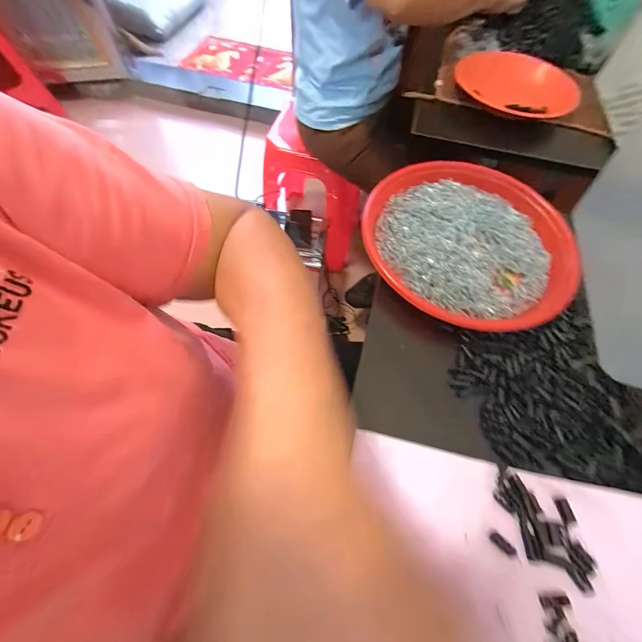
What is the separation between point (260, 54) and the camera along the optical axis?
6.640 feet

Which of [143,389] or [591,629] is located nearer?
[143,389]

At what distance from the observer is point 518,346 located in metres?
0.296

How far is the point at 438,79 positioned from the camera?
20.84 inches

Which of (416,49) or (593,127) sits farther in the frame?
(416,49)

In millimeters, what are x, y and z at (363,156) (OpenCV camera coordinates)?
(110, -427, 766)

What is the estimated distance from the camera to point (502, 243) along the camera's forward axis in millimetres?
360

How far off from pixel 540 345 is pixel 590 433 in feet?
0.279

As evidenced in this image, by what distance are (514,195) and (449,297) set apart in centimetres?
19.0

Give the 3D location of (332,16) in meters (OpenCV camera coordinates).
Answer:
(0.023, -0.618, 0.599)

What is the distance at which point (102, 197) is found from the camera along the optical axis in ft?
0.554

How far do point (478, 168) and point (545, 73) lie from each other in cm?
32.2

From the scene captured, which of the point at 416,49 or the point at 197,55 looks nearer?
the point at 416,49

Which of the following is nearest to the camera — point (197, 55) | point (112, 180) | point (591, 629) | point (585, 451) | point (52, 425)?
point (52, 425)

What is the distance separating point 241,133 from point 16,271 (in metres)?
1.973

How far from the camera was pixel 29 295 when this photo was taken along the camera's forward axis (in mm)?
142

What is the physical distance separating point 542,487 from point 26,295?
1.220ft

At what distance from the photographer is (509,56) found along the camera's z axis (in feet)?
1.757

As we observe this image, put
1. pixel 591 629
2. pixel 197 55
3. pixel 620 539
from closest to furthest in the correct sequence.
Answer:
pixel 591 629
pixel 620 539
pixel 197 55

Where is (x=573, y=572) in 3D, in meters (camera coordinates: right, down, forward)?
(0.188, 0.187, 0.219)

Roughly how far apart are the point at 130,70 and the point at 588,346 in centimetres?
246.8

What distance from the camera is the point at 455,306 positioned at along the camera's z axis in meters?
0.315

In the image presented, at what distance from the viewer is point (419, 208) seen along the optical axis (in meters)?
0.364
